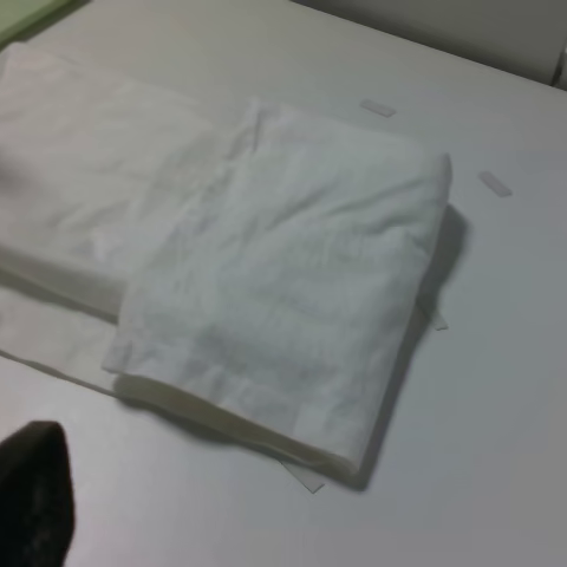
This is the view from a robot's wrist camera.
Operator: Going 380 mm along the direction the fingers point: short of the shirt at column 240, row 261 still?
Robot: No.
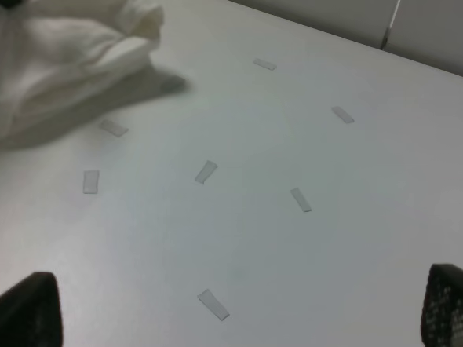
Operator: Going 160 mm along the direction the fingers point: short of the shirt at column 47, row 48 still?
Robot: Yes.
